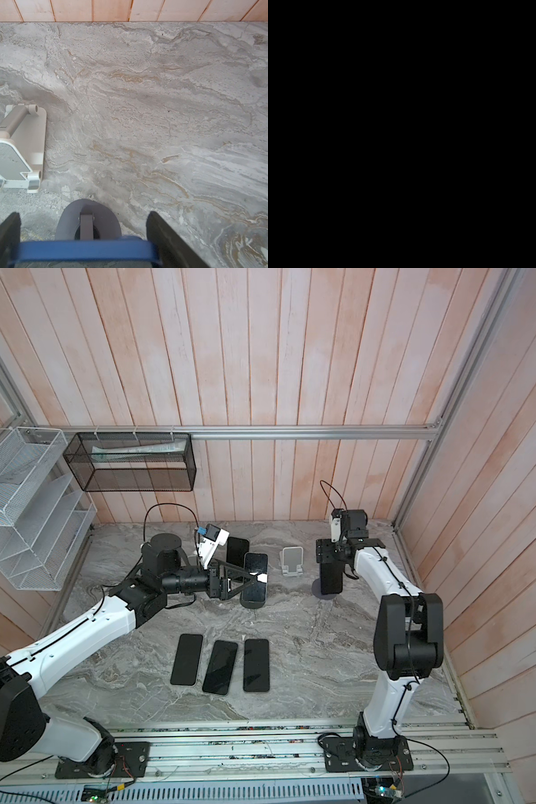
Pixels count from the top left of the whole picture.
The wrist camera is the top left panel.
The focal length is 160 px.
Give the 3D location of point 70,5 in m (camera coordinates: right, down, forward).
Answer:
(-0.106, -0.208, 0.255)

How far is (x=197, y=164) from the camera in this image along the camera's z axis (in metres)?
0.259

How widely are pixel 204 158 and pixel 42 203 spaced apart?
22.7 centimetres

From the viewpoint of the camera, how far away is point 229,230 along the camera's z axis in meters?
0.250

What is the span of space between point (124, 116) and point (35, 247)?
0.201 m

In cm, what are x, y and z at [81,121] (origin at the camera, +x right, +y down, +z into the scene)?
(-7.9, -1.7, 23.5)

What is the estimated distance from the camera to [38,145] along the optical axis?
0.692 feet

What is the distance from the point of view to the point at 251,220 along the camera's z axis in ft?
0.849

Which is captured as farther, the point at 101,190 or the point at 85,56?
the point at 85,56

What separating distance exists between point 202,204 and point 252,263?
0.073 metres

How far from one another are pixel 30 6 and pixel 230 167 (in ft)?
1.277

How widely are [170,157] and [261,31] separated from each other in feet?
0.811

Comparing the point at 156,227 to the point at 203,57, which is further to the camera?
the point at 203,57

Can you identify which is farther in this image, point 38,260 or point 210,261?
point 210,261

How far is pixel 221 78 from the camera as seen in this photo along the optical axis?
297mm

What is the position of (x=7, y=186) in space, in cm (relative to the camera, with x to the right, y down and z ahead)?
(-16.8, 6.9, 18.7)

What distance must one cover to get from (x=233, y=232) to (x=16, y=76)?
1.194ft

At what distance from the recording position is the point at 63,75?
24.4cm

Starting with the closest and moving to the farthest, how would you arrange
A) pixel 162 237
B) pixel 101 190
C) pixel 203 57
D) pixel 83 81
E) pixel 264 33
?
pixel 162 237 < pixel 101 190 < pixel 83 81 < pixel 203 57 < pixel 264 33

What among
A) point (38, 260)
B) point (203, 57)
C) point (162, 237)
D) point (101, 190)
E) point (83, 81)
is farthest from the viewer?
point (203, 57)

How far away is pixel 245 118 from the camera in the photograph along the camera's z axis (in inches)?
11.37

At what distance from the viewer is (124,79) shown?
0.868 feet

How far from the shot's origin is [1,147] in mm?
124
